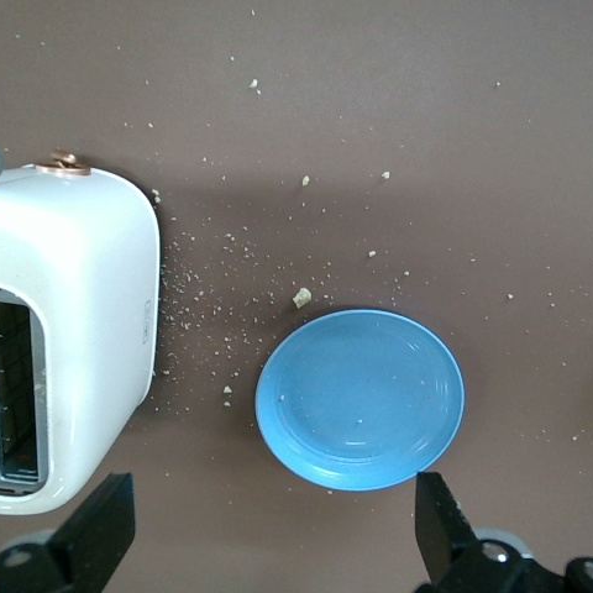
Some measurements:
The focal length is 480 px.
Prompt: If the camera had to dodge the toaster, which way should it dodge, right or left?
Response: Right

Prompt: Would the test x > width / 2 evaluate to true for the toaster?
Response: No

